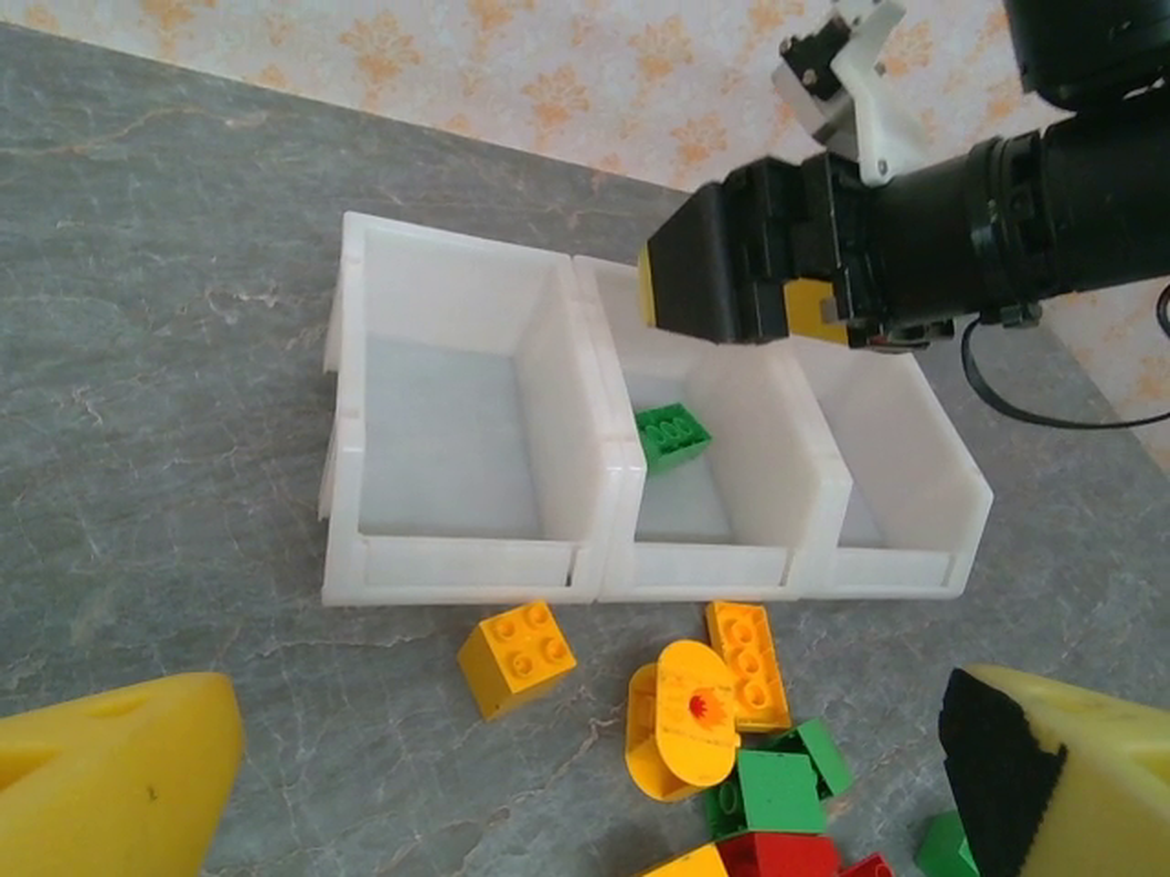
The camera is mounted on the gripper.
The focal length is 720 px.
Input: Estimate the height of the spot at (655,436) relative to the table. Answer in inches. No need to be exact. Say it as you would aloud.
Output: one inch
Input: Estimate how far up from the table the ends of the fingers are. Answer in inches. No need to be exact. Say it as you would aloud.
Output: nine inches
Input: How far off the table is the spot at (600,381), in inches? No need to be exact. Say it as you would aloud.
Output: three inches
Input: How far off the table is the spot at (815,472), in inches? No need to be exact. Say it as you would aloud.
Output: three inches
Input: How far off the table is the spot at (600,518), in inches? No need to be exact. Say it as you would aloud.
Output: two inches
